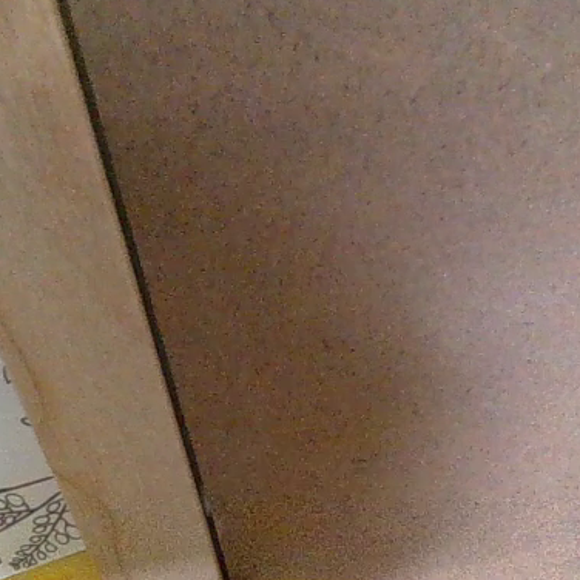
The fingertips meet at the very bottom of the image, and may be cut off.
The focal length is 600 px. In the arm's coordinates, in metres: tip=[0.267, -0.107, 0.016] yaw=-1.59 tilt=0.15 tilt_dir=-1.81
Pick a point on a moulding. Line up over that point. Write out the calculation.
Moulding: pixel (31, 292)
Where the gripper would land: (248, 574)
Gap right in the image ≈ -0.023 m
Gap up in the image ≈ 0.053 m
Image right, in the arm's axes = (cos(yaw), sin(yaw)) = (cos(-1.59), sin(-1.59)) = (-0.019, -1.000)
Image up, in the arm's axes = (-sin(yaw), cos(yaw)) = (1.000, -0.019)
Move = gap right × image right + gap up × image up = -0.023 × (-0.019, -1.000) + 0.053 × (1.000, -0.019) = (0.053, 0.022) m
Target = tip + move = (0.267, -0.107) + (0.053, 0.022) = (0.320, -0.085) m
Distance to move = √(0.053² + 0.022²) = 0.057 m
Already lined up (within 0.02 m)? 0.057 ≥ 0.02, so no
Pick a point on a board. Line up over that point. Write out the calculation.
Board: pixel (432, 292)
Where the gripper would land: (248, 574)
Gap right in the image ≈ 0.023 m
Gap up in the image ≈ 0.046 m
Image right, in the arm's axes = (cos(yaw), sin(yaw)) = (cos(-1.59), sin(-1.59)) = (-0.019, -1.000)
Image up, in the arm's axes = (-sin(yaw), cos(yaw)) = (1.000, -0.019)
Move = gap right × image right + gap up × image up = 0.023 × (-0.019, -1.000) + 0.046 × (1.000, -0.019) = (0.046, -0.024) m
Target = tip + move = (0.267, -0.107) + (0.046, -0.024) = (0.313, -0.131) m
Distance to move = √(0.046² + (-0.024)²) = 0.052 m
Already lined up (within 0.02 m)? 0.052 ≥ 0.02, so no
